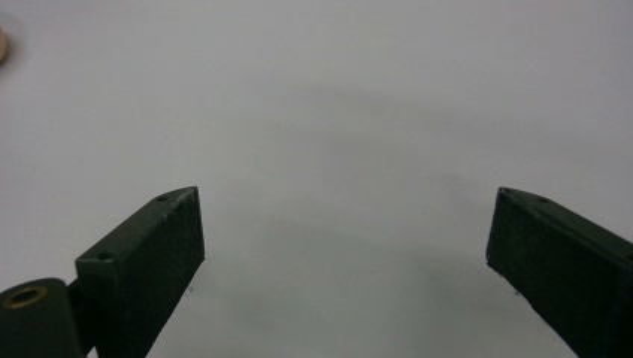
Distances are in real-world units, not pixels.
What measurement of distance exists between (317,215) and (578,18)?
0.191 m

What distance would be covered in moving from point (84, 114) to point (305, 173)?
0.109m

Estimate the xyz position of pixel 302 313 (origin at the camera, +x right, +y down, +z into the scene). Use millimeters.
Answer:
(-5, 45, 108)

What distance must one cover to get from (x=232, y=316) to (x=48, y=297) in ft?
0.202

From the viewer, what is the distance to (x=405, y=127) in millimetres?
146

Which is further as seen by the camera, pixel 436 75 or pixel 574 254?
pixel 436 75

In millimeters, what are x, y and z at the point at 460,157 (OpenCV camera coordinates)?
(62, -9, 138)

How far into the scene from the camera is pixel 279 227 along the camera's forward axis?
0.123 metres

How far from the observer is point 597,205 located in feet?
0.417

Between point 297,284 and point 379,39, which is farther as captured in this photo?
point 379,39

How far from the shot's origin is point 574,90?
157 millimetres

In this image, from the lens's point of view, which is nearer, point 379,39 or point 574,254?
point 574,254

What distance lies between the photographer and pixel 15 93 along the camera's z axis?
0.157 meters

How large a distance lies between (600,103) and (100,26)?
0.263 m

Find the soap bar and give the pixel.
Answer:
(2, 45)

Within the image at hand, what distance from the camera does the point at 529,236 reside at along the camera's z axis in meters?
0.076

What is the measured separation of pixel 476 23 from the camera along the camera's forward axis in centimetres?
18.2

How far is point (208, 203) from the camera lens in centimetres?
12.8
